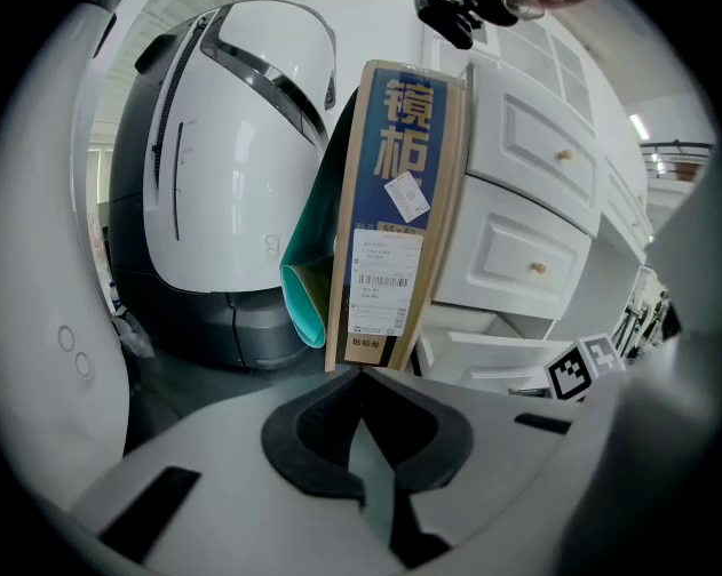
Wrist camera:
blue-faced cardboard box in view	yes
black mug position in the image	not in this picture
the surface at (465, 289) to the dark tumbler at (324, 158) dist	not found
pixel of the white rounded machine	(236, 168)
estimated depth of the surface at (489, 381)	23 cm
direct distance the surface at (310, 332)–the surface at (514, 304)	41 cm
